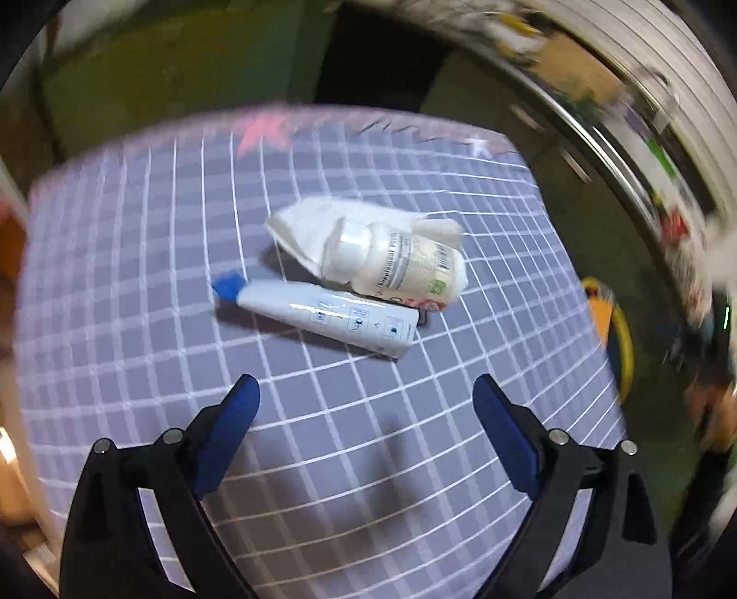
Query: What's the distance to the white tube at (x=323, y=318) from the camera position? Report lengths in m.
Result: About 0.152 metres from the camera.
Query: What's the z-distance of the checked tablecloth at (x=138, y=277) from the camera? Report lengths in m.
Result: Looks like 0.147 metres.
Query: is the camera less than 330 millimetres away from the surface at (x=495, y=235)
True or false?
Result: True
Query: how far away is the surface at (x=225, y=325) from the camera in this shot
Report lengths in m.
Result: About 0.158 metres from the camera.
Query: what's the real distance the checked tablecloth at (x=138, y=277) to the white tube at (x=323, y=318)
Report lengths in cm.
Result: Close to 13.4 centimetres.
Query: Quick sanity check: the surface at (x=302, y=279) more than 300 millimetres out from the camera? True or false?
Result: False
